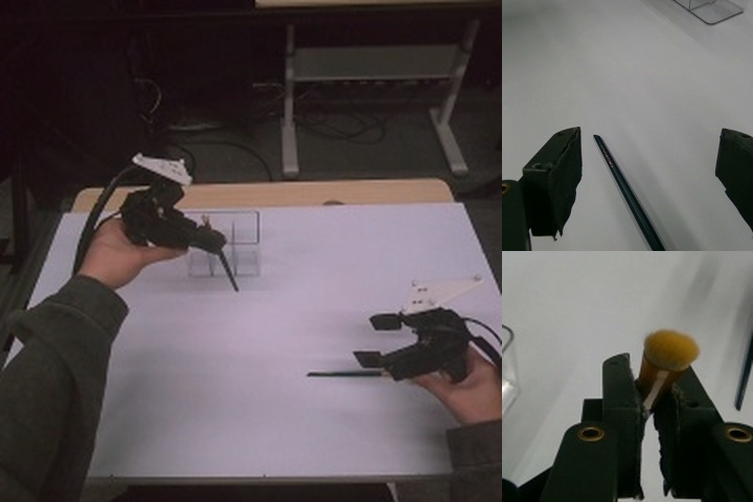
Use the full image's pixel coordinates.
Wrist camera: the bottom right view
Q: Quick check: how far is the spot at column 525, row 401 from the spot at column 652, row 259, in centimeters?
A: They're about 22.7 centimeters apart.
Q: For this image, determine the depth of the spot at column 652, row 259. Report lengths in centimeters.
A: Roughly 39.0 centimeters.
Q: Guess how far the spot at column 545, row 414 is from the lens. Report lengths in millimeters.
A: About 278 millimeters.
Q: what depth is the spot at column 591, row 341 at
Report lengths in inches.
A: The camera is 12.6 inches from the spot at column 591, row 341.
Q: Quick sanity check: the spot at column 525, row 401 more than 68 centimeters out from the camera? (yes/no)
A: No
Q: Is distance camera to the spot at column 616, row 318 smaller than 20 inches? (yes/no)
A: Yes
